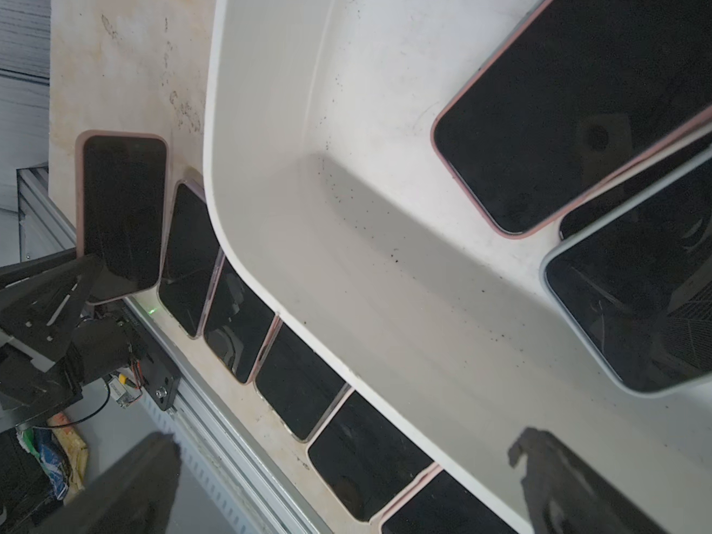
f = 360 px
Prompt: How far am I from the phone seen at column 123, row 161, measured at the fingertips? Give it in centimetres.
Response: 29.6 cm

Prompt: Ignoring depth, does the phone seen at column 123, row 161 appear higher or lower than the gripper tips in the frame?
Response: higher

